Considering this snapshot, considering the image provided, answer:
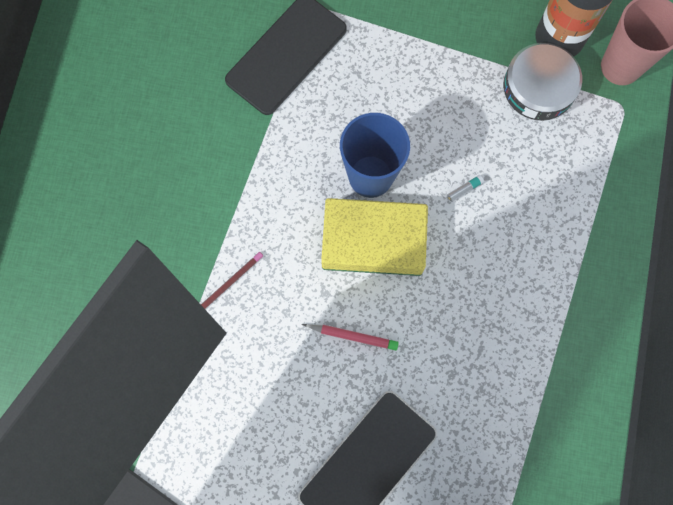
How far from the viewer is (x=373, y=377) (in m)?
0.915

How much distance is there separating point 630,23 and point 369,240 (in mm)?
386

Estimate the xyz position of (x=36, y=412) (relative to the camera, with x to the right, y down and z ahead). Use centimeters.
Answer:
(-16.2, 8.6, 45.5)

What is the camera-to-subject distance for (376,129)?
0.905m

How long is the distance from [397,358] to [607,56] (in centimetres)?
42.2

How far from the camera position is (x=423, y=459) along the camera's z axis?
89.5cm

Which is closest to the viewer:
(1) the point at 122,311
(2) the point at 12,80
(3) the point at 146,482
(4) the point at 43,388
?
(4) the point at 43,388

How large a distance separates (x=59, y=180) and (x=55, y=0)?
0.229 metres

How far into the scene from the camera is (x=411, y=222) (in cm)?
91.4

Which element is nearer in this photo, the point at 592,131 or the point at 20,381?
the point at 20,381

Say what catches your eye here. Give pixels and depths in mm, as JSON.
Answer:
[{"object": "can", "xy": [542, 81], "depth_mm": 956}, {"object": "pencil", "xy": [232, 280], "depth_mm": 932}]

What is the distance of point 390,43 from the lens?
3.297 ft

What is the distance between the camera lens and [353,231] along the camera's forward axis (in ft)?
2.992

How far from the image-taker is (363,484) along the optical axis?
881 mm

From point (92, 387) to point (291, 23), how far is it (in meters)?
0.607

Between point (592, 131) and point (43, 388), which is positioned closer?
point (43, 388)

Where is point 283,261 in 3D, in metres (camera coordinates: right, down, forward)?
(-0.059, 0.011, 0.944)

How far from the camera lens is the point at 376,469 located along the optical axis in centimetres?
88.5
